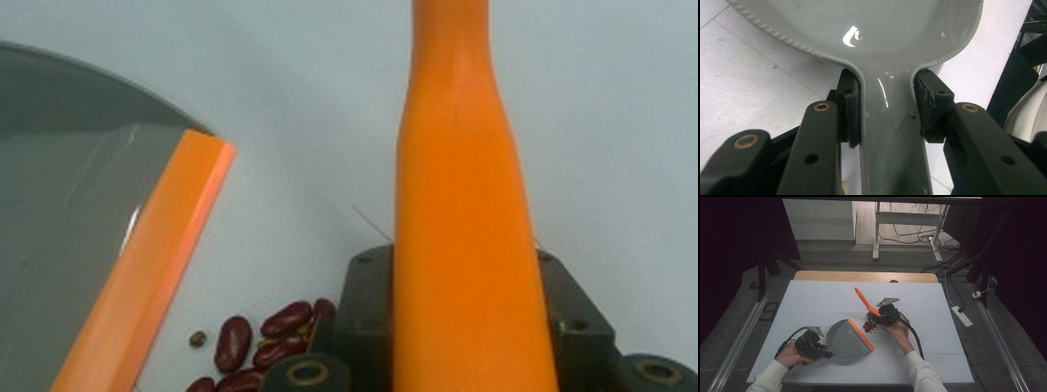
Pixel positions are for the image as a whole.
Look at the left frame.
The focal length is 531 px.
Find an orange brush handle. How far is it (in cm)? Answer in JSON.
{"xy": [472, 334], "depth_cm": 7.6}
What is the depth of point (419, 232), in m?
0.087
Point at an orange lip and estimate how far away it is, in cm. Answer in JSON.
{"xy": [120, 344], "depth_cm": 14.1}
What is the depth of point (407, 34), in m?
0.210
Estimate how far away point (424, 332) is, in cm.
7.7
